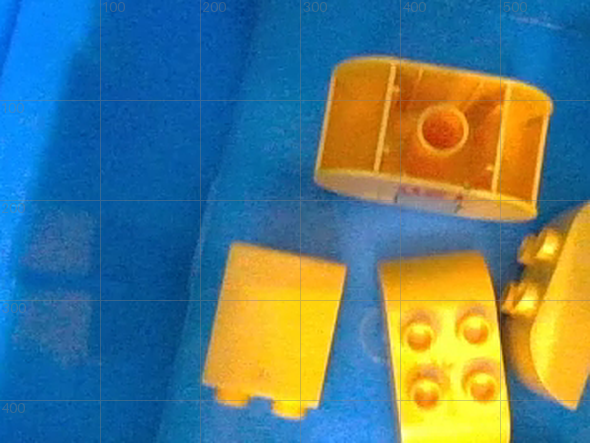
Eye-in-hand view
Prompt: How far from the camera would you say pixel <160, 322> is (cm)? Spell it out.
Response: eighteen centimetres

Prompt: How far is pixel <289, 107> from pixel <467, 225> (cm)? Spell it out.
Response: seven centimetres

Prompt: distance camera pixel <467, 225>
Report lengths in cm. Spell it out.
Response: twenty centimetres

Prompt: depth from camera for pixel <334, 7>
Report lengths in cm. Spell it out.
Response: twenty-one centimetres

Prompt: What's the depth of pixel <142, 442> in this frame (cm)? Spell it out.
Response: eighteen centimetres

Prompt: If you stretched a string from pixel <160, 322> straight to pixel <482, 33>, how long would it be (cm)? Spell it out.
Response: thirteen centimetres

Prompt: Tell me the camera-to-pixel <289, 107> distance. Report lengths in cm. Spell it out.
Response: twenty-one centimetres

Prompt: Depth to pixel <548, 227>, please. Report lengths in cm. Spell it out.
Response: nineteen centimetres

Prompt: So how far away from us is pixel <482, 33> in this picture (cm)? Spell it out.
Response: twenty-one centimetres

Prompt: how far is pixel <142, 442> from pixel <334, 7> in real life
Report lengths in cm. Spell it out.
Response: fourteen centimetres

